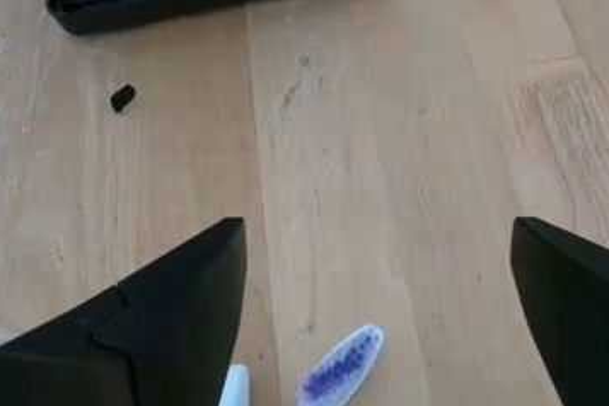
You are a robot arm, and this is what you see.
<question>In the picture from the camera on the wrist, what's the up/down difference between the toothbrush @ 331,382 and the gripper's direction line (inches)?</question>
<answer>3 inches down</answer>
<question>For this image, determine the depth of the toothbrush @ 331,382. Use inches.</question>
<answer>6 inches</answer>
